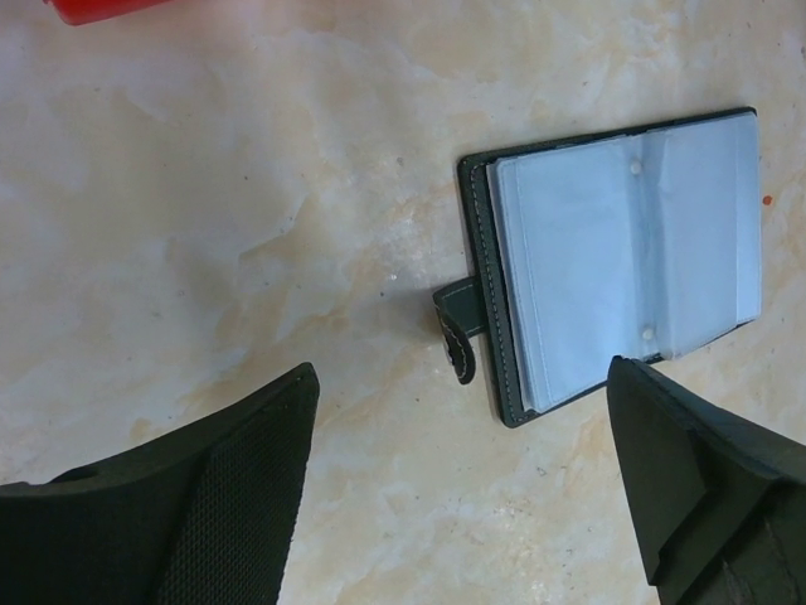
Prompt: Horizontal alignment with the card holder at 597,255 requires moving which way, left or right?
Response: Right, judging by the image.

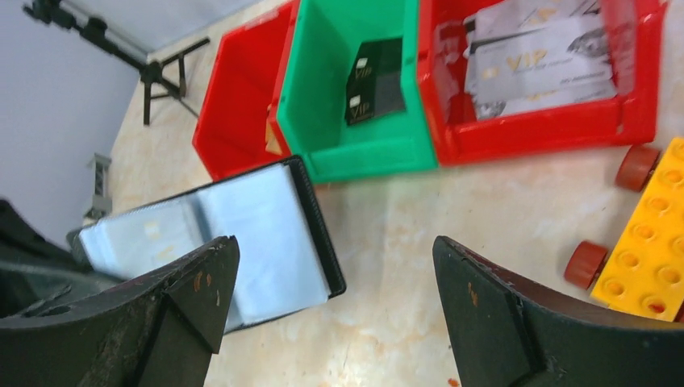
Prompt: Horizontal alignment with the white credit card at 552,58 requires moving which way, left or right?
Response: Right, judging by the image.

